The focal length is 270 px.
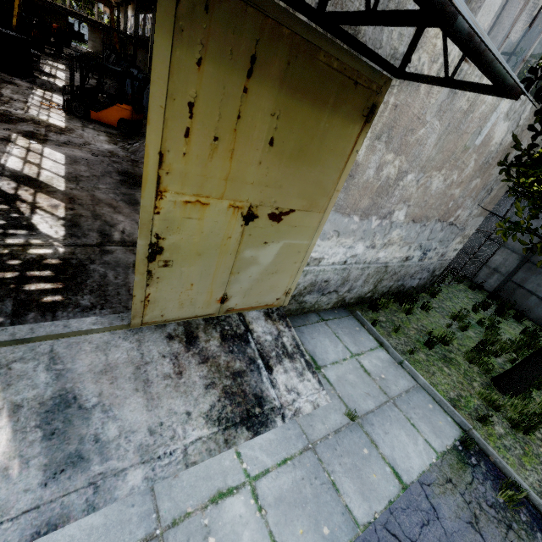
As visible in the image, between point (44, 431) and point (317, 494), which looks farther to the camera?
point (317, 494)

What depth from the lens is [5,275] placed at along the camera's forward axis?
3.93 metres

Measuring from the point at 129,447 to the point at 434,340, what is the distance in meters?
7.13

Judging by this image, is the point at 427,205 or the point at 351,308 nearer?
the point at 427,205

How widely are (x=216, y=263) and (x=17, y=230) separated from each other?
150 inches

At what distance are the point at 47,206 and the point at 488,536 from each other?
30.1 feet

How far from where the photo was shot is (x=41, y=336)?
3346 mm

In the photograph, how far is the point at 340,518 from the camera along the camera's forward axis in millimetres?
3176

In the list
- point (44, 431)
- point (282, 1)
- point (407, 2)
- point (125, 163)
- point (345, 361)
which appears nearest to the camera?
point (282, 1)

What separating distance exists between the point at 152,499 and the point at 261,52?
459cm

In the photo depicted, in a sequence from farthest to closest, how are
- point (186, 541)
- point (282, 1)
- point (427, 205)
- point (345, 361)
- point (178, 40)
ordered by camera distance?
point (427, 205) → point (345, 361) → point (186, 541) → point (282, 1) → point (178, 40)

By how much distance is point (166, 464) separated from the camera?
304 centimetres

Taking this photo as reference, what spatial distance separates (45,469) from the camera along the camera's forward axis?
8.61ft

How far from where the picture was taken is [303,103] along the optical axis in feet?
10.3

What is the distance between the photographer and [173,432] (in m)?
3.26

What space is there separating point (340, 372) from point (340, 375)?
8 centimetres

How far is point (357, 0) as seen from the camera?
2.78 m

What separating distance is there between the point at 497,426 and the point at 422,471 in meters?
2.51

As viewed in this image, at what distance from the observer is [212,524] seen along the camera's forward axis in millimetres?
2773

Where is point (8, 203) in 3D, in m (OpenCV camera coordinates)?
(-5.15, -1.32, 5.31)

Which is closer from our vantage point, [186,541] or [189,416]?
[186,541]

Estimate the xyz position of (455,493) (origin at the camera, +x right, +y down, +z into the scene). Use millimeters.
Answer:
(2635, 3180, 3877)

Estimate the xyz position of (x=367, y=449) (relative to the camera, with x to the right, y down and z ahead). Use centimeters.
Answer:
(143, 263, 400)
